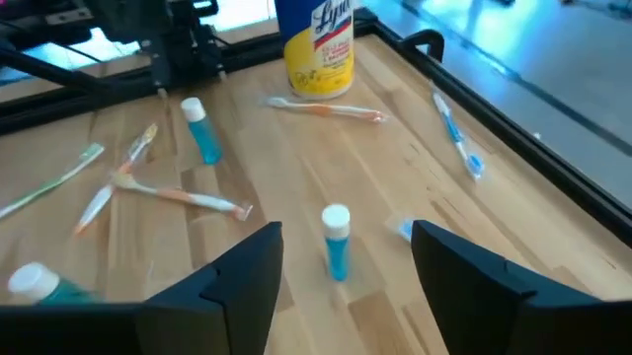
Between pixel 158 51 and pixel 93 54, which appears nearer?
pixel 158 51

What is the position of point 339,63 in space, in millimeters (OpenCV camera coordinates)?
(25, -167, 468)

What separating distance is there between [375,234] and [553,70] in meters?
2.33

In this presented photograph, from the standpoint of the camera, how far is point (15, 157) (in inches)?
18.66

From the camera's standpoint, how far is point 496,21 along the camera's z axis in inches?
98.43

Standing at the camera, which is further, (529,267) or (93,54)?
(93,54)

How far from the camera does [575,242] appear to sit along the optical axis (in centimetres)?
31.7

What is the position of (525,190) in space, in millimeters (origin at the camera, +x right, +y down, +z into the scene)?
(233, 16, 362)

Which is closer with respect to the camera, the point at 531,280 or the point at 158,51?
the point at 531,280

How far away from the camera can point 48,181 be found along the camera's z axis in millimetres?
434

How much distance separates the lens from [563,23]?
2.38 metres

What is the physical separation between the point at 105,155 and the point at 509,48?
100.90 inches

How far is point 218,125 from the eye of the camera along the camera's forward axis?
0.49 m

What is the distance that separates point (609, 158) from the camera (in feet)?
5.05

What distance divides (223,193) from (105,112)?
309 mm

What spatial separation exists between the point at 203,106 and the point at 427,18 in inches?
104.95

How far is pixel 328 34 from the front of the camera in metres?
0.43
